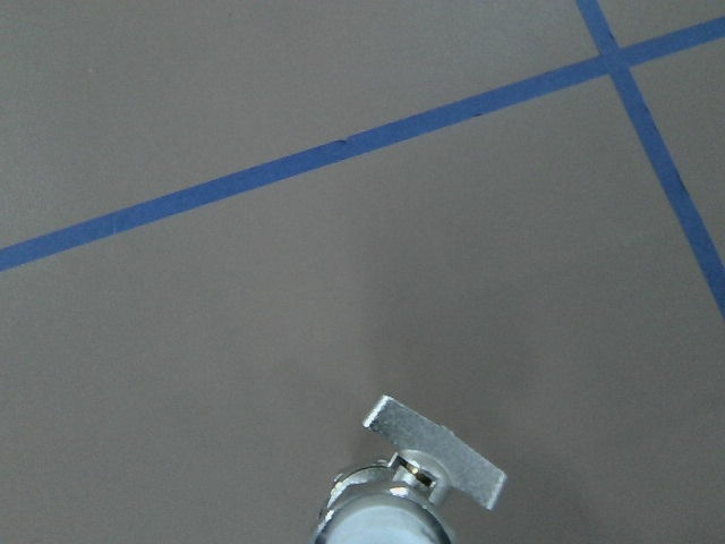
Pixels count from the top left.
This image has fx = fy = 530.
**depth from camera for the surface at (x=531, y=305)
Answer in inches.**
9.2

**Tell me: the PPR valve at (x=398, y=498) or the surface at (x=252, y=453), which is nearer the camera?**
PPR valve at (x=398, y=498)

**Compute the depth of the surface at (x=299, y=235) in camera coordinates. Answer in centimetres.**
24.0

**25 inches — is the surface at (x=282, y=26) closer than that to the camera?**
yep

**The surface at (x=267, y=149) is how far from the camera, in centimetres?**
24.7

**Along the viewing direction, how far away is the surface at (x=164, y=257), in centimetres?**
23.9

